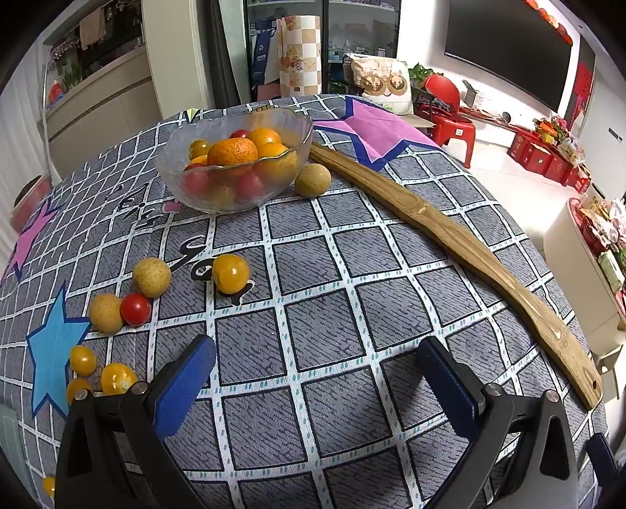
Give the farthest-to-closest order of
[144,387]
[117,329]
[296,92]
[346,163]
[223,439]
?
1. [296,92]
2. [346,163]
3. [117,329]
4. [223,439]
5. [144,387]

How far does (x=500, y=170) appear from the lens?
142.0cm

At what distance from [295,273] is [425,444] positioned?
0.115m

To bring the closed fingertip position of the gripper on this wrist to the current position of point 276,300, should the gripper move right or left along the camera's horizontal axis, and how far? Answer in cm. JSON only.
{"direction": "left", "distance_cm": 2.1}

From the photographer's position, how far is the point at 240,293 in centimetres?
13.1

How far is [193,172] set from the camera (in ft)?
0.393

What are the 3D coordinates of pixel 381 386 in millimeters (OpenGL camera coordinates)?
(31, -56, -100)

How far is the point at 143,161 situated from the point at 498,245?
0.419 metres

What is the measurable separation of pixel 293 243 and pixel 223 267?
0.159ft

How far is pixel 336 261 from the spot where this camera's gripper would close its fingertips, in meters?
0.042

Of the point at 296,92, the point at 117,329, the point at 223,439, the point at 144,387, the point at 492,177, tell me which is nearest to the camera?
the point at 144,387

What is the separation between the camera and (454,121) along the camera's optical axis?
1.088 m

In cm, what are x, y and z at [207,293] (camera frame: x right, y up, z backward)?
(-6.3, -1.6, -13.1)

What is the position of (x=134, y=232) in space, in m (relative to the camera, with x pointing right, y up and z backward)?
(-0.154, 0.030, -0.161)

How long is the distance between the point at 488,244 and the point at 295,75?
96.6cm

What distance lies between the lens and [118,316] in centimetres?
10.5

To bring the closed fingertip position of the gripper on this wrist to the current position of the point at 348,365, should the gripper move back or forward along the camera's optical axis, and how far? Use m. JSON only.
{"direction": "back", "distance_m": 0.023}

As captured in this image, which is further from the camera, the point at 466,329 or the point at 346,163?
the point at 346,163

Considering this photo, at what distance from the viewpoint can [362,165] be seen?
0.195 m

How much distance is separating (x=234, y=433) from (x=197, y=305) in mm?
73

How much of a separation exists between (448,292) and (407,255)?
0.117 feet

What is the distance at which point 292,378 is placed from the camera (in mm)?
103

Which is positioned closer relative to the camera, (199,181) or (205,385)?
(205,385)

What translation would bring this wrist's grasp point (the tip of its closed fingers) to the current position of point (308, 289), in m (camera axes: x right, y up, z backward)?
(-0.003, 0.023, -0.001)

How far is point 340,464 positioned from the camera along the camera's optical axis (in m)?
0.079

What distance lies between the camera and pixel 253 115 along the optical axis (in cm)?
19.3
